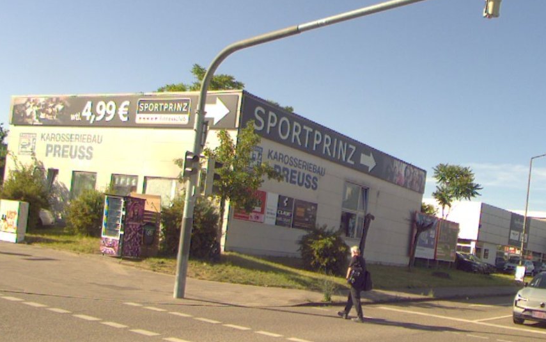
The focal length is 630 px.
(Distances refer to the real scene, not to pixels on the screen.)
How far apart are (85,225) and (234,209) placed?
18.8 feet

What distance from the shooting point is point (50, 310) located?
10884mm

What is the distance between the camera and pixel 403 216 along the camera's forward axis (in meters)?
37.2

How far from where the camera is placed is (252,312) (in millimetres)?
13871

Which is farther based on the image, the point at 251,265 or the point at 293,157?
the point at 293,157

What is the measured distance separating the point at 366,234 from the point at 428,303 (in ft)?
22.5

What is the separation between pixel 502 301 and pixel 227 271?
13.8 m

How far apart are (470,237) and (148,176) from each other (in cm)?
3610

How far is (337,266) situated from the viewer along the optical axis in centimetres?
2455

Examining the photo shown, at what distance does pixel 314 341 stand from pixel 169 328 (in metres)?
2.43

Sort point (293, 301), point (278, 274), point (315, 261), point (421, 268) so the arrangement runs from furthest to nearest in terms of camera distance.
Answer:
point (421, 268) → point (315, 261) → point (278, 274) → point (293, 301)

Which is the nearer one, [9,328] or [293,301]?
[9,328]

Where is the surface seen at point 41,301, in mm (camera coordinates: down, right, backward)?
(2346, -4270, -11933)

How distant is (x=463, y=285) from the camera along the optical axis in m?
31.8

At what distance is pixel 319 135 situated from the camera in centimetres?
2922

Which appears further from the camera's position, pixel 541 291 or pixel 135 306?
pixel 541 291

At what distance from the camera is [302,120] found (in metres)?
28.1

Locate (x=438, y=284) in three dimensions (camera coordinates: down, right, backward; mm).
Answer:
(5248, 8079, -29777)

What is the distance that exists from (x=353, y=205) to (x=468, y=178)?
13.5 metres

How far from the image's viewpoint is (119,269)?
19.0 metres

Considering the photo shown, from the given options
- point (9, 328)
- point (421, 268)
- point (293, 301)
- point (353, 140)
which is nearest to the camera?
point (9, 328)

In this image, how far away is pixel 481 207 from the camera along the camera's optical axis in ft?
180

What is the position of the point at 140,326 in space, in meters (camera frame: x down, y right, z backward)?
(2.38, -2.10, -10.03)
